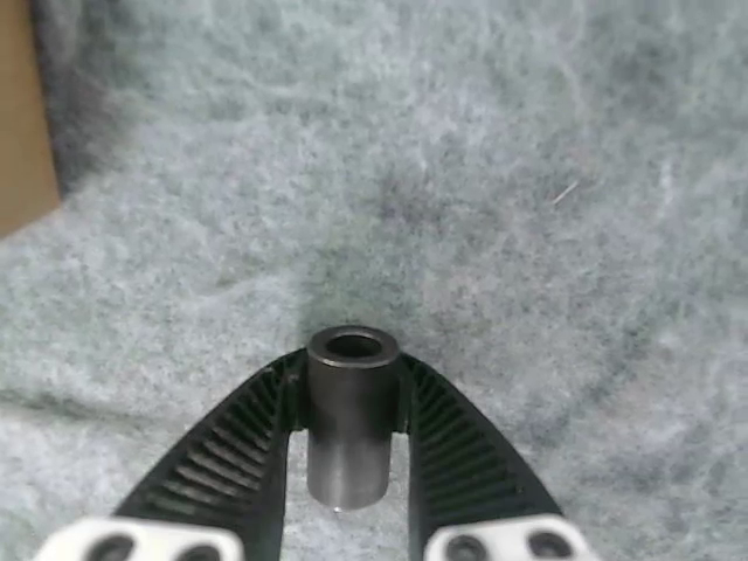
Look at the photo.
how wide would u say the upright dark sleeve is It measures about 1.8 cm.
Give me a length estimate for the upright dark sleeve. close to 4.0 cm
